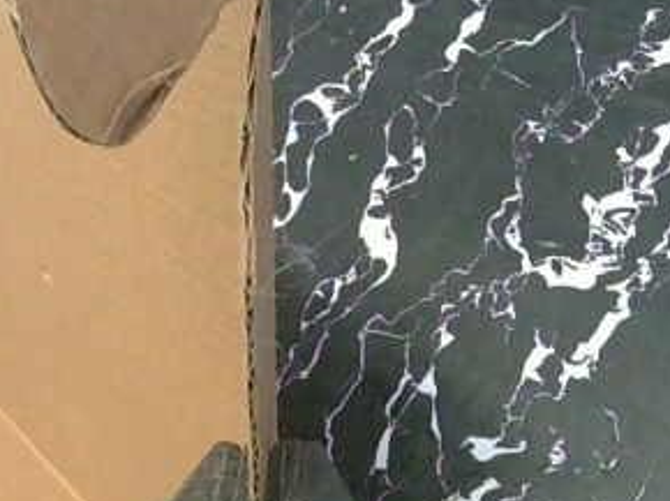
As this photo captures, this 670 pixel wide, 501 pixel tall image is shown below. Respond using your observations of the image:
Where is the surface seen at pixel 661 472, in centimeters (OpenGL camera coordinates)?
(11.7, -7.9, -32.0)

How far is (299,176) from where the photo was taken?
0.42 m

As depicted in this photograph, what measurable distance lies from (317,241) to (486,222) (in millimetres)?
73

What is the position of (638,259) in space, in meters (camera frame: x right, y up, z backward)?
(0.119, -0.004, -0.360)

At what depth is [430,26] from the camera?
43.9 cm

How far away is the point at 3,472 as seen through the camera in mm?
343

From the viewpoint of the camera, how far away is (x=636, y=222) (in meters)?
0.37

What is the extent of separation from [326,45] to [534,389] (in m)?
0.20

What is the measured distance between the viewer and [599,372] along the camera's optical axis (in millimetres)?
343

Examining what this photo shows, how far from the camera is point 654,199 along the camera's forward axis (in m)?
0.37

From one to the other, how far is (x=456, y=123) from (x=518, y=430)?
0.14 m

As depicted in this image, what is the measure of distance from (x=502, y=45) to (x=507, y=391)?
16.5 centimetres

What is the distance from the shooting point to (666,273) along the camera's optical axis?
355 millimetres

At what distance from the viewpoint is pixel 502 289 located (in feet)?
1.21

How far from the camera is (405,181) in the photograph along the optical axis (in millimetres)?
403

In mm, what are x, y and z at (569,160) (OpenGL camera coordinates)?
(98, 37, -388)
